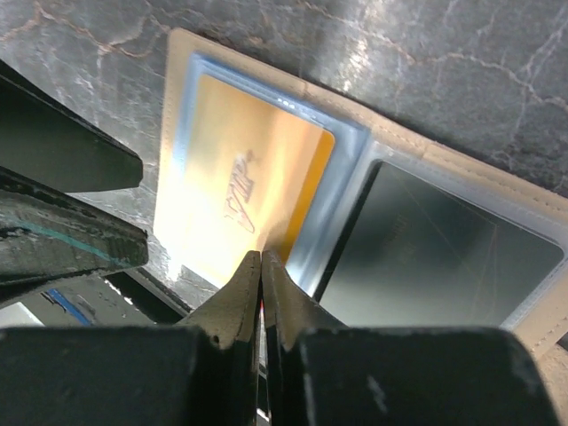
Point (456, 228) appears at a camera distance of 114 mm.
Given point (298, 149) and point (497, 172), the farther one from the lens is point (298, 149).
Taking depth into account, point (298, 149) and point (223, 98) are 35 mm apart.
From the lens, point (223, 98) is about 139 mm away.
